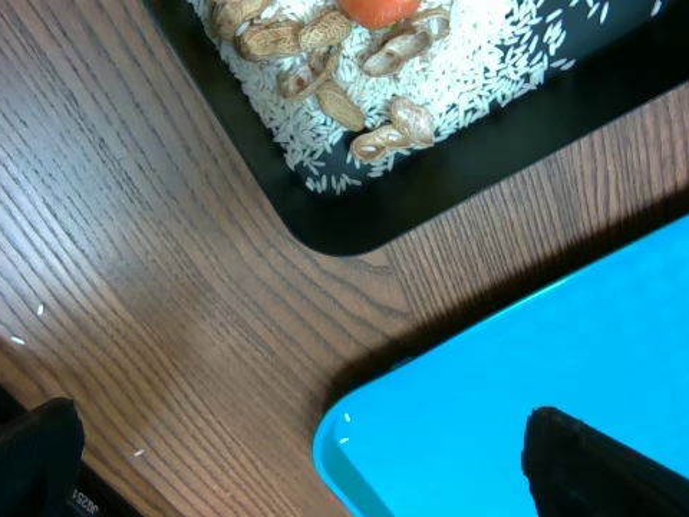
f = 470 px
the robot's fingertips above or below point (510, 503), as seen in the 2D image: above
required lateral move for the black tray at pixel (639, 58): right
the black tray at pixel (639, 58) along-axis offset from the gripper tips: 4.6 in
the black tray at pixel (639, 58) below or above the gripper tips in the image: above
